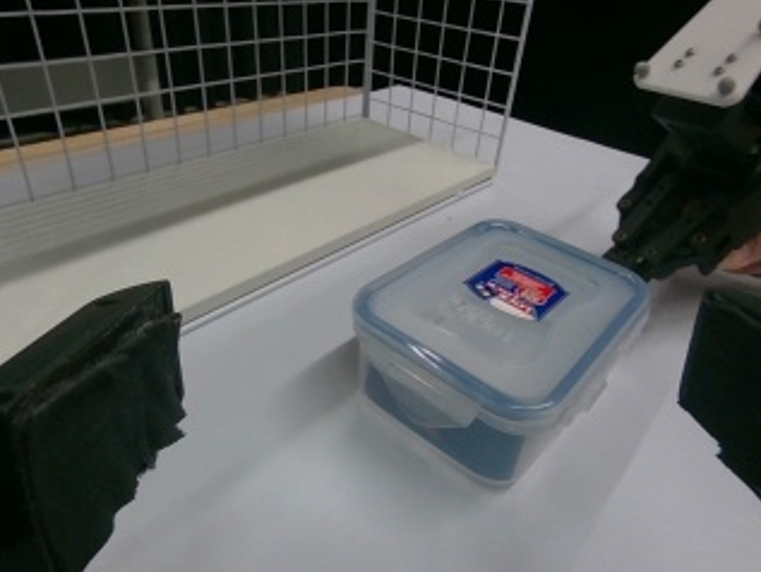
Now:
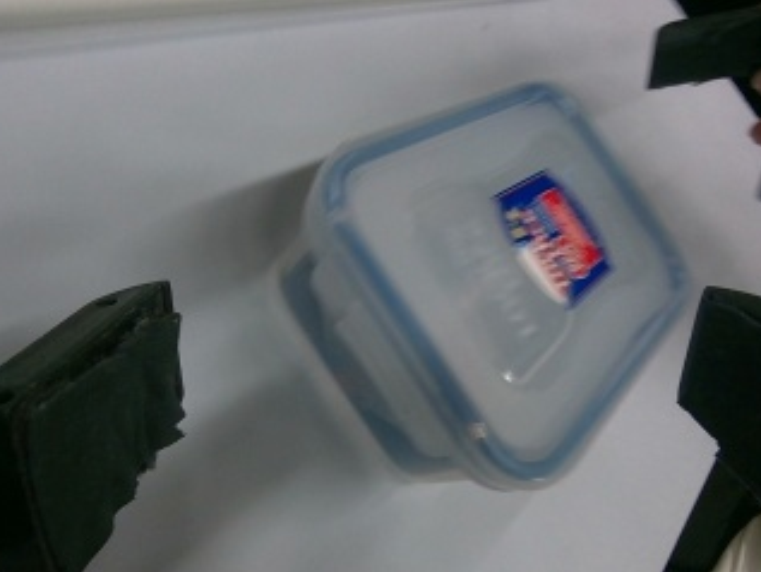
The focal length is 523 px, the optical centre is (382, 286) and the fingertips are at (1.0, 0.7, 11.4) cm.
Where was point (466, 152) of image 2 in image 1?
[439, 267]
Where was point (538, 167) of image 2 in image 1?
[492, 259]
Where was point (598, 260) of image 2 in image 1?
[554, 292]
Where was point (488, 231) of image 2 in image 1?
[465, 298]
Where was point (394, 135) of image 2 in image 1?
[390, 274]
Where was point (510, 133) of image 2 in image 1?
[468, 250]
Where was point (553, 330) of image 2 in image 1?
[528, 333]
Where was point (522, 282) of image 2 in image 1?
[497, 315]
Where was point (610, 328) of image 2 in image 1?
[579, 323]
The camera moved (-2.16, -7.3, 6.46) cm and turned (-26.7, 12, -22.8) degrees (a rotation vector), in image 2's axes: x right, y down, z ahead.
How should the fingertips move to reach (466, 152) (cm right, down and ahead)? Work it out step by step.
Same point in image 1: (439, 267)
Lens distortion: small
With the camera's turn undone = (439, 267) rotated by (26.7, -12, 22.8) degrees = (387, 11)
Parallax in y = 11 - 152 = -141 px
Pixels from centre = 11 - 286 = -275 px
Depth = (focal length * move down - pixels from centre * move ahead) / parallax = (523 * (-7.3) - (-275) * 6.46) / (-141) = (-3817.9 - (-1776.5)) / (-141) = -2041.4 / (-141) = 14.5 cm
Right of the camera = (x - centre x) * depth / focal length = (466 - 382) * 14.5 / 523 = 2.3 cm
Down from the camera = (y - centre y) * depth / focal length = (152 - 286) * 14.5 / 523 = -3.7 cm
From the fingertips = (right, down, depth) - fingertips = (2.3, -3.7, 14.5) - (1.0, 0.7, 11.4) = (1.3, -4.4, 3.1) cm
Between the fingers? no
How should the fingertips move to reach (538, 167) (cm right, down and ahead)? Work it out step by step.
Same point in image 1: (492, 259)
Lens distortion: small
With the camera's turn undone = (492, 259) rotated by (26.7, -12, 22.8) degrees = (443, 29)
Parallax in y = 29 - 167 = -138 px
Pixels from centre = 29 - 286 = -257 px
Depth = (focal length * move down - pixels from centre * move ahead) / parallax = (523 * (-7.3) - (-257) * 6.46) / (-138) = (-3817.9 - (-1660.22)) / (-138) = -2157.68 / (-138) = 15.6 cm
Right of the camera = (x - centre x) * depth / focal length = (538 - 382) * 15.6 / 523 = 4.7 cm
Down from the camera = (y - centre y) * depth / focal length = (167 - 286) * 15.6 / 523 = -3.5 cm
From the fingertips = (right, down, depth) - fingertips = (4.7, -3.5, 15.6) - (1.0, 0.7, 11.4) = (3.7, -4.2, 4.2) cm
Between the fingers? no
